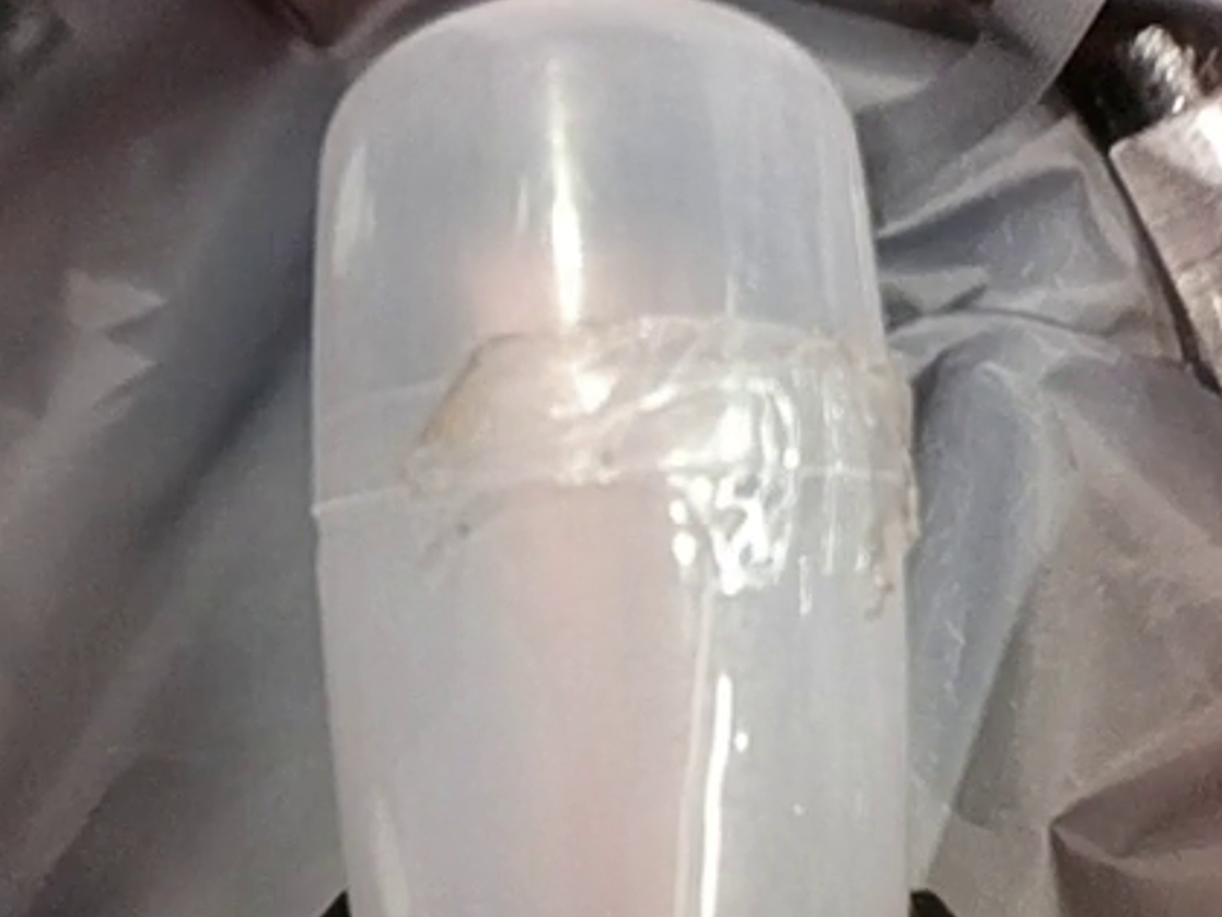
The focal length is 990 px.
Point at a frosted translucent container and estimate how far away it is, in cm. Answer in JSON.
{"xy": [603, 487], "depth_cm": 6.4}
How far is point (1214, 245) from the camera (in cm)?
20.3
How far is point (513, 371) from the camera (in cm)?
6.5
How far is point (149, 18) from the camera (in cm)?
25.6
